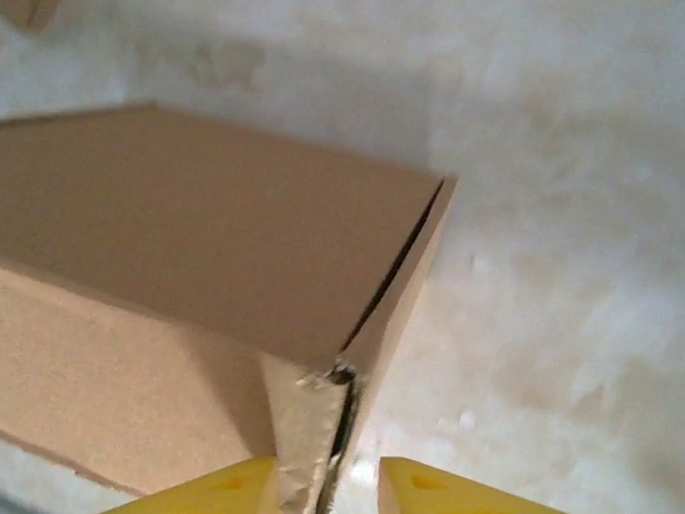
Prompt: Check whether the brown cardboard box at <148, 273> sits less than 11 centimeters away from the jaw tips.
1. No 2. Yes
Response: 2. Yes

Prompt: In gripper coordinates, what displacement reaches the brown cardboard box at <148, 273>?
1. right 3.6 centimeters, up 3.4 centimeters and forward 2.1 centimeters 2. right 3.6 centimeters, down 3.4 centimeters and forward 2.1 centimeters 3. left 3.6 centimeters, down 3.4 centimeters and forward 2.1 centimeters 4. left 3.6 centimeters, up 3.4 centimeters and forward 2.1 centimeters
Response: 4. left 3.6 centimeters, up 3.4 centimeters and forward 2.1 centimeters

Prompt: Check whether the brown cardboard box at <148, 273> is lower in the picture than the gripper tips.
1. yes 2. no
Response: 2. no

